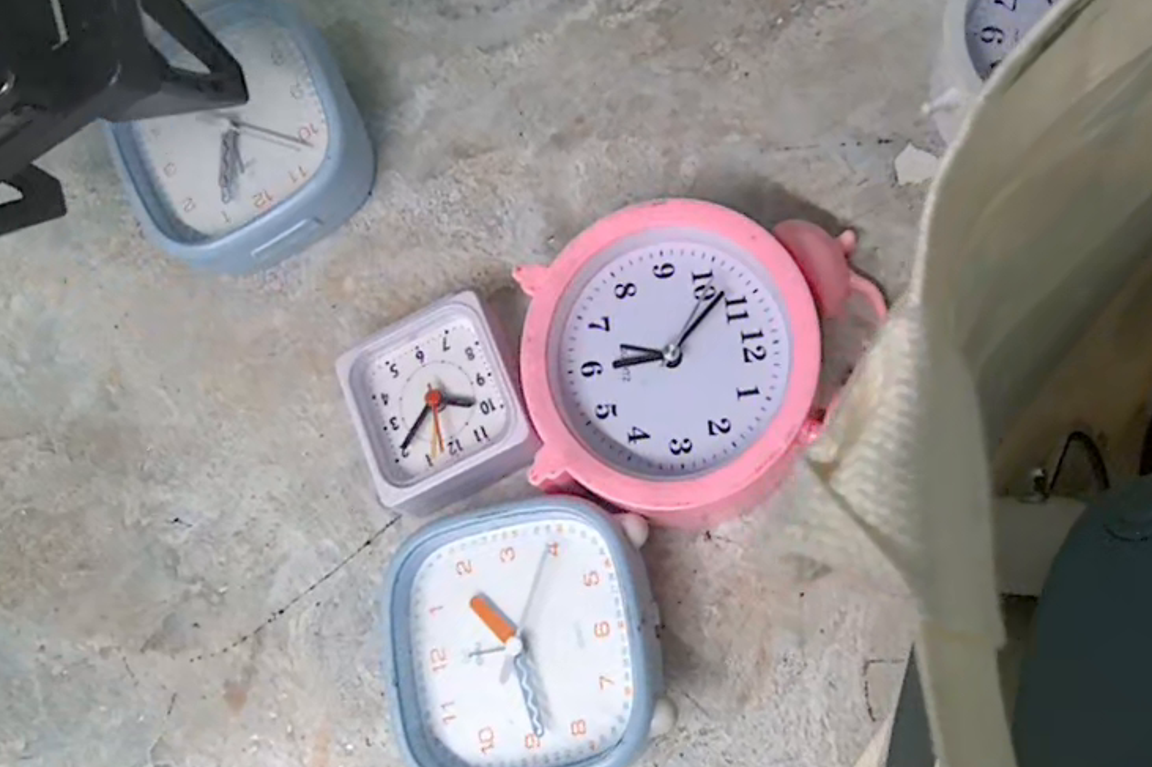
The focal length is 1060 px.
Reading the image from right to left, which do you come to first, the light blue alarm clock at (252, 180) or the white clock at (432, 397)? Format: JSON
=> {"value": "the white clock"}
If a sideways scanning beam hits the white clock at (432, 397) after the light blue alarm clock at (252, 180), is it travelling toward the right or left? Format: JSON
=> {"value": "right"}
